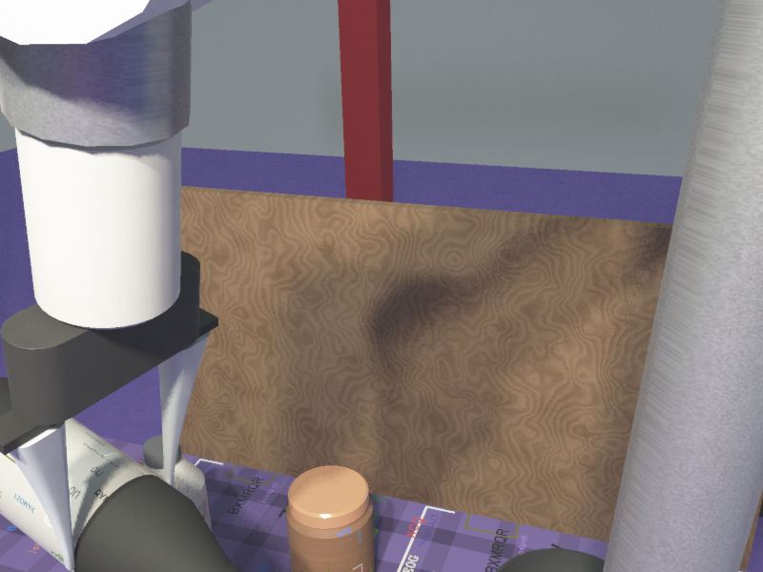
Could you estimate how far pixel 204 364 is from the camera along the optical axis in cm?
123.8

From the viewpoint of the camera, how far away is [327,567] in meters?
0.598

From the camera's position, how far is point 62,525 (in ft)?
1.106

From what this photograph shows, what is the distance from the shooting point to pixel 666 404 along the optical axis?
0.337 m

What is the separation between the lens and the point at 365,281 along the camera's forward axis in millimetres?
1075

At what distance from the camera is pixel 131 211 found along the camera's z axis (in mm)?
262

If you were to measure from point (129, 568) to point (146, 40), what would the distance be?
9.63 inches

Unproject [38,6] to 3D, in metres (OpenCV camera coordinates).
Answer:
(-0.093, -0.076, 0.200)

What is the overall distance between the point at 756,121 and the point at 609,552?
0.774 feet

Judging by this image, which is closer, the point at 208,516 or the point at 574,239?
the point at 208,516

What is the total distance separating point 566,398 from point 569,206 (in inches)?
127.89

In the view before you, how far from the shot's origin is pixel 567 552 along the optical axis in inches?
24.54

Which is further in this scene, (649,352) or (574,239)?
(574,239)

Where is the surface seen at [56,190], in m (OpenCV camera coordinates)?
(-0.111, -0.033, 0.253)

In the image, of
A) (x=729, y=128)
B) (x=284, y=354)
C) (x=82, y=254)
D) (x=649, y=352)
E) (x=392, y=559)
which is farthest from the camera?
(x=284, y=354)

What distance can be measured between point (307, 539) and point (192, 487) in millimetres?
107

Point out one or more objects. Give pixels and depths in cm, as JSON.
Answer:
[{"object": "jar", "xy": [330, 521], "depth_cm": 58.4}]

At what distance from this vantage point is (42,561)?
0.677m
